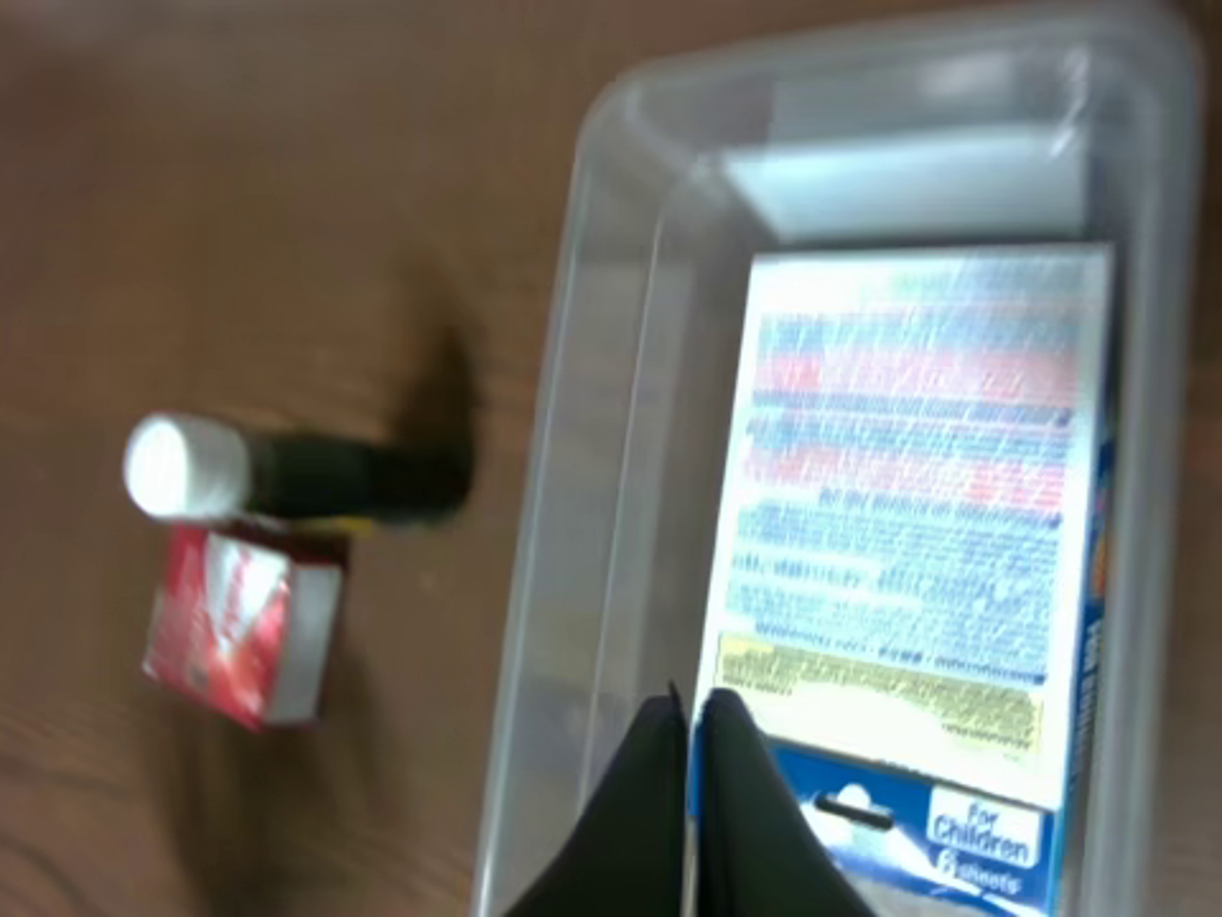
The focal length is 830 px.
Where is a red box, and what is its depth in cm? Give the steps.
Pixel: (248, 602)
Edges: (224, 711), (261, 539)
Size in pixels = sqrt((261 - 224)^2 + (711 - 539)^2) = 176 px
Actual size ≈ 7.3 cm
Distance = focal length * actual size / size in pixels = 830 * 7.3 / 176 = 34.4 cm
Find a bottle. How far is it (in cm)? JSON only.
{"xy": [215, 472], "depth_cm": 24.8}
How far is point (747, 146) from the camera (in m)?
0.207
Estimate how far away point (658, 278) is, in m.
0.217
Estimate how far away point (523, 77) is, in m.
0.349
